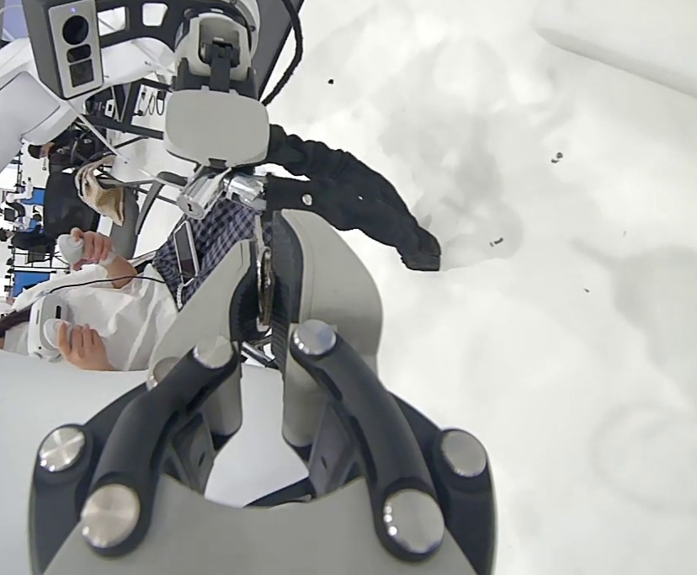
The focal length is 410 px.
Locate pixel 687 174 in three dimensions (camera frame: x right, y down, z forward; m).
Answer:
(0.223, -0.074, 0.282)

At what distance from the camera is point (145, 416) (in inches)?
2.74

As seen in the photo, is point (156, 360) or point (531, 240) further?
point (531, 240)

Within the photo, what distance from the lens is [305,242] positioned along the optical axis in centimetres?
10.5

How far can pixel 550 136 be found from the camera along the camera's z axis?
0.341m

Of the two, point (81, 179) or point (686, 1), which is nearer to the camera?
point (686, 1)

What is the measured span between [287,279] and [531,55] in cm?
35.7

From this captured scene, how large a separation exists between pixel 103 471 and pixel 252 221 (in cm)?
79.4

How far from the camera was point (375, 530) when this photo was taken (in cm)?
6.3

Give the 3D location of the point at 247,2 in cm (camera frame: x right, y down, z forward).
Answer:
(-7.7, -21.9, 27.4)

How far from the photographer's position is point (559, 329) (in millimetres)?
344

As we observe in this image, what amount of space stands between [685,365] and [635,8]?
23.5 cm

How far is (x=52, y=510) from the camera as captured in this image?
0.060 m

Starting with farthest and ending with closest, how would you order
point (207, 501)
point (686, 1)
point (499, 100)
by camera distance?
point (499, 100) > point (686, 1) > point (207, 501)

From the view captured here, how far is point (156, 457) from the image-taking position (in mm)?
65

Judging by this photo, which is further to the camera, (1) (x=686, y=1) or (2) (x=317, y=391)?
(1) (x=686, y=1)

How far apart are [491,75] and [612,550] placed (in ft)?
1.281

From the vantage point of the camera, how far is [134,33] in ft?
0.828

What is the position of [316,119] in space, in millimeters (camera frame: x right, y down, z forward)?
(-48, -239, 553)

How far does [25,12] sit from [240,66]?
131 mm

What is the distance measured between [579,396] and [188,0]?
1.359 feet

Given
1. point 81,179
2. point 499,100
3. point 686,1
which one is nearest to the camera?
point 686,1

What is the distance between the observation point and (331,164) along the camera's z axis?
0.266 meters
